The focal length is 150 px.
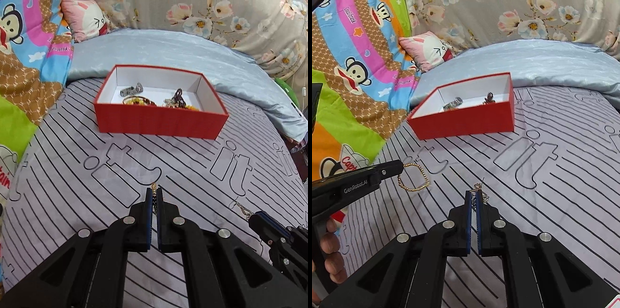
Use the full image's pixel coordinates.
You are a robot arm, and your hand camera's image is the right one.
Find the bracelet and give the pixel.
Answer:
(413, 177)

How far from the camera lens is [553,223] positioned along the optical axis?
13.9 cm

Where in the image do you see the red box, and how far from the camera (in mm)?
[466, 121], 275 mm

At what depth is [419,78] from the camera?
0.734 metres

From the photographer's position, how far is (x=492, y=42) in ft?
2.931

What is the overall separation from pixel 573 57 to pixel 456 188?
0.797 meters

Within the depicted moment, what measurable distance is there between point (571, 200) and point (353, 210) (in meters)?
0.435

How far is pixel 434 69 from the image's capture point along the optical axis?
2.740 feet

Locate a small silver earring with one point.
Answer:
[479, 188]

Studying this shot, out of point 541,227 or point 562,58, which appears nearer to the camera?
point 541,227

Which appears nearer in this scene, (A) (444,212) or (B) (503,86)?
(A) (444,212)

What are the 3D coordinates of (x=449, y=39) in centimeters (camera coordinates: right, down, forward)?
(-15.5, -93.8, 93.4)

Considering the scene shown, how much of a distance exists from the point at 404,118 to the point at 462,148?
34.8 centimetres

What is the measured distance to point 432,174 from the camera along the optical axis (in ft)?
0.851

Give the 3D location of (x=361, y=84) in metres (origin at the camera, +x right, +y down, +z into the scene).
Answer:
(-0.446, -0.299, 0.452)

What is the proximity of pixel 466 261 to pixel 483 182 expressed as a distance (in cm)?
11.5

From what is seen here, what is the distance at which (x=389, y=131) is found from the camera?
0.510m

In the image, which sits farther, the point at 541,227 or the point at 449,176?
the point at 449,176

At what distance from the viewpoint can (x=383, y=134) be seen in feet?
1.581

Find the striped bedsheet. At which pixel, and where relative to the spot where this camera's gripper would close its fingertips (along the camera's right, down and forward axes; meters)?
[580, 189], offset (0.145, 0.006, 0.022)

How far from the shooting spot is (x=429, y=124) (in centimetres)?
30.3
